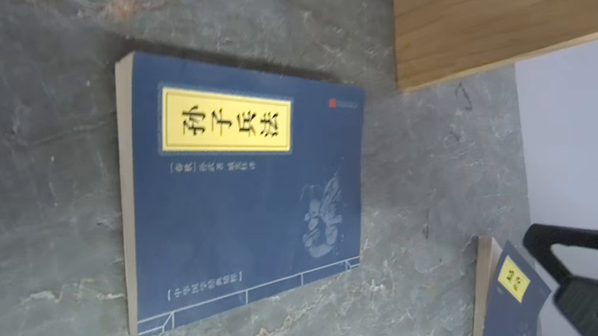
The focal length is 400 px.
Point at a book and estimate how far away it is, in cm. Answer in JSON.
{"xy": [241, 145], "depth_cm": 23.9}
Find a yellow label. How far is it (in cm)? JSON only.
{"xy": [205, 121], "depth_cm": 22.2}
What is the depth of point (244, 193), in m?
0.240
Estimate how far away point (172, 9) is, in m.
0.240
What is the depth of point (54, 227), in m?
0.182
